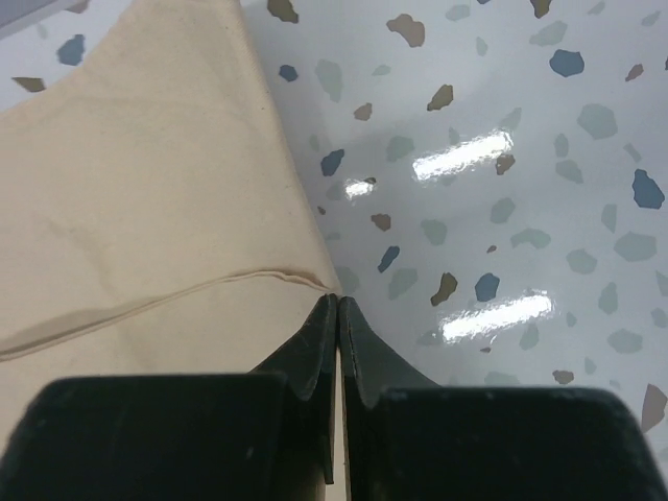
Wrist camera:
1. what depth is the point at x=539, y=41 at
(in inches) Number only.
7.5
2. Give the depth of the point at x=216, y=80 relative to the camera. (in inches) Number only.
7.9
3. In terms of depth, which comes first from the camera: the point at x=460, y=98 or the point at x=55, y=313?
point at x=460, y=98
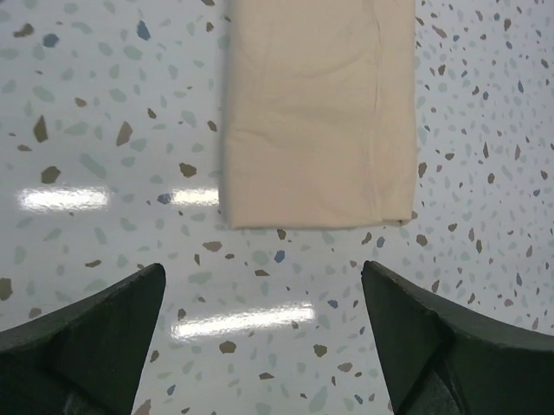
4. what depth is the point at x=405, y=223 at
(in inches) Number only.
18.5
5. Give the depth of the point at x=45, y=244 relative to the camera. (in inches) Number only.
12.6
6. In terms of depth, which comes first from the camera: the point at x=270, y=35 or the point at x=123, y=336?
point at x=123, y=336
